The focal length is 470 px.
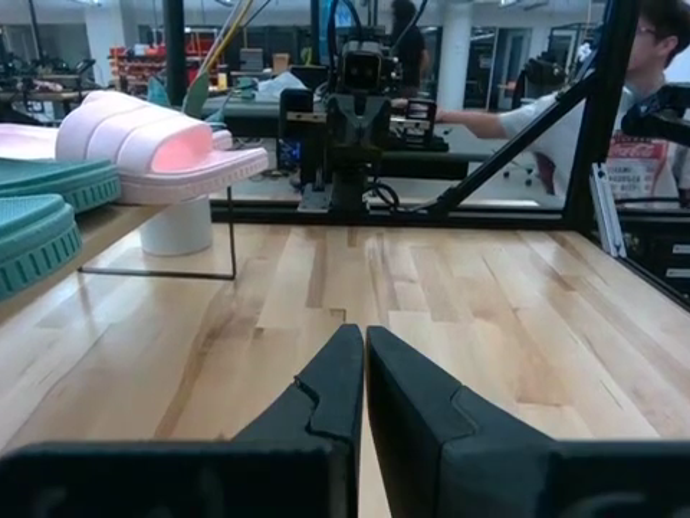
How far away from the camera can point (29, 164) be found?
284 mm

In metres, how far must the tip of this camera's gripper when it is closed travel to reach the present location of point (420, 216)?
0.644

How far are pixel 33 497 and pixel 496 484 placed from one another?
0.131 ft

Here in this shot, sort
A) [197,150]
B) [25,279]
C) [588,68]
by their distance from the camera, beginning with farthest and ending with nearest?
1. [588,68]
2. [197,150]
3. [25,279]

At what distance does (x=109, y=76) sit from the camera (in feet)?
12.847

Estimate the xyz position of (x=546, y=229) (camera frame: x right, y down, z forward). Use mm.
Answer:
(308, -45, 729)

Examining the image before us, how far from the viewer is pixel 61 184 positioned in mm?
262

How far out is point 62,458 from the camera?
0.034 meters

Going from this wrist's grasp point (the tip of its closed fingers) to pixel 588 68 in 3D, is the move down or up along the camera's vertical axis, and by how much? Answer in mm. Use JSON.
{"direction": "up", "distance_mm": 286}

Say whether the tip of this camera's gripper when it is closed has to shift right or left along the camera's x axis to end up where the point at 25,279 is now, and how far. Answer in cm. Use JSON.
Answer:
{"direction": "left", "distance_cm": 13.1}

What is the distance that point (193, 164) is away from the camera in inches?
14.93

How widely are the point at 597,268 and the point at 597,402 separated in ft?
0.878

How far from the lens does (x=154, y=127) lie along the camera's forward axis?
0.349 metres

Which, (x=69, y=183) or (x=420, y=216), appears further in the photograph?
(x=420, y=216)

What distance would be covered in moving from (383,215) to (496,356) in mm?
359

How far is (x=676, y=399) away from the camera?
374 millimetres

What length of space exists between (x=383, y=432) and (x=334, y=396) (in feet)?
0.070

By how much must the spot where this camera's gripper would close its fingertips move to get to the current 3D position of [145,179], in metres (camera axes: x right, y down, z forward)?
(-0.145, -0.076, 0.211)

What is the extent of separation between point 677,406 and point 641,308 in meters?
0.159

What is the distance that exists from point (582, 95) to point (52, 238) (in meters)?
0.713

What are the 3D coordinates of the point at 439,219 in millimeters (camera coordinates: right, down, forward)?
(146, -62, 740)

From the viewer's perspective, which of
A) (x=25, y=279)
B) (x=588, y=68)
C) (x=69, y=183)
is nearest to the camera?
(x=25, y=279)

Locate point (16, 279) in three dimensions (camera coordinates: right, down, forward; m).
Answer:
(-0.127, 0.008, 0.172)

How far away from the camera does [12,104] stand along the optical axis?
3426 millimetres

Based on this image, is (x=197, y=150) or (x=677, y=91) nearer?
(x=197, y=150)

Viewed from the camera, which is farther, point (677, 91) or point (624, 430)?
point (677, 91)

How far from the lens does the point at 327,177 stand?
2.553ft
